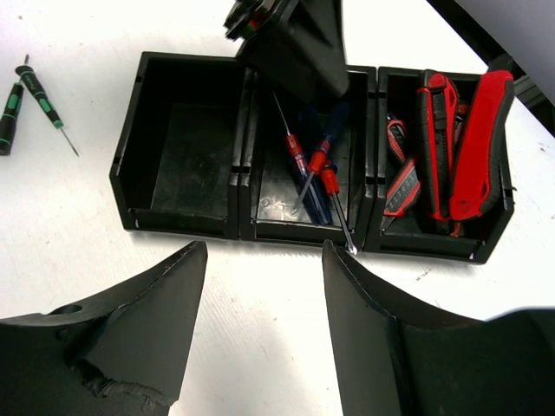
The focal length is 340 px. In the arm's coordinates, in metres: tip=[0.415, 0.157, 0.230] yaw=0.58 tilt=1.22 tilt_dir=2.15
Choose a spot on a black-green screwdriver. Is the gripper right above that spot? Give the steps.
Black-green screwdriver: pixel (9, 121)
Going straight down, the gripper lands at: (273, 295)
Error right in the image: about -0.323 m
Error up in the image: about 0.203 m
Image right, in the arm's axes = (cos(yaw), sin(yaw)) = (cos(0.58), sin(0.58)) = (0.836, 0.548)
Image up, in the arm's axes = (-sin(yaw), cos(yaw)) = (-0.548, 0.836)
Move = error right * image right + error up * image up = -0.323 * (0.836, 0.548) + 0.203 * (-0.548, 0.836) = (-0.381, -0.007) m
Target = tip + move = (0.415, 0.157) + (-0.381, -0.007) = (0.034, 0.150) m
Distance to move = sqrt((-0.381)^2 + (-0.007)^2) = 0.381 m
Lined up (within 0.02 m)? 0.381 >= 0.02, so no
